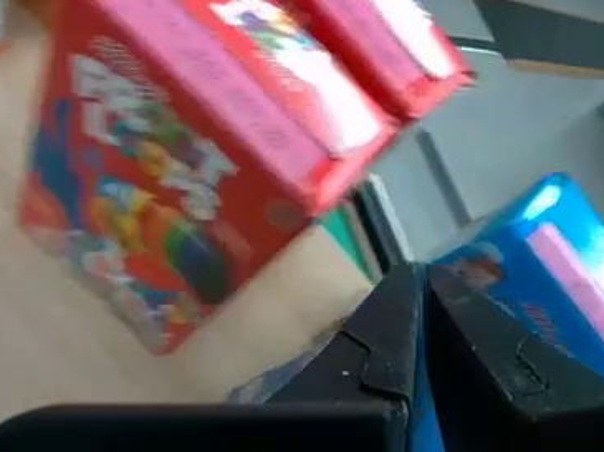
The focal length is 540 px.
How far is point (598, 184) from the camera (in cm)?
242.6
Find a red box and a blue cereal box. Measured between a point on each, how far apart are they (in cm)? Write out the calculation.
Red box: pixel (210, 136), depth ≈ 11.4 cm
Blue cereal box: pixel (545, 257), depth ≈ 14.9 cm
Gap in the image plane ≈ 8.6 cm
Depth gap = 14.9 − 11.4 = 3.5 cm
Straight-line distance = √(gap in the image plane² + depth gap²) = √(8.6² + 3.5²) = 9.3 cm
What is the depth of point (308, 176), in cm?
11.6
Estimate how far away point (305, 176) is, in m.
0.115
